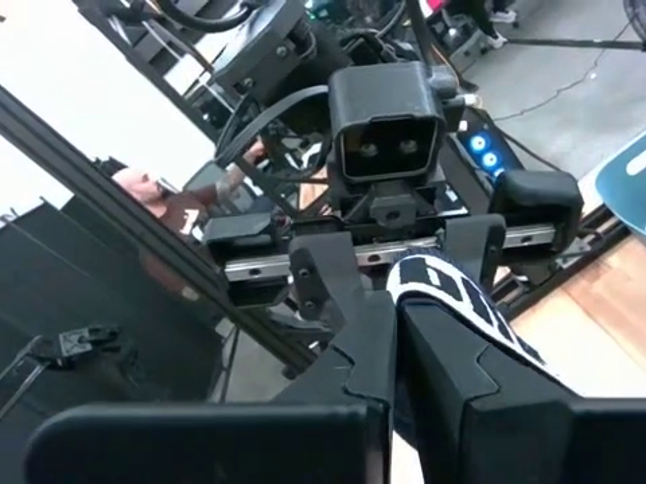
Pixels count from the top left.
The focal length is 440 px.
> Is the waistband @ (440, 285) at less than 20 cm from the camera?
Yes.
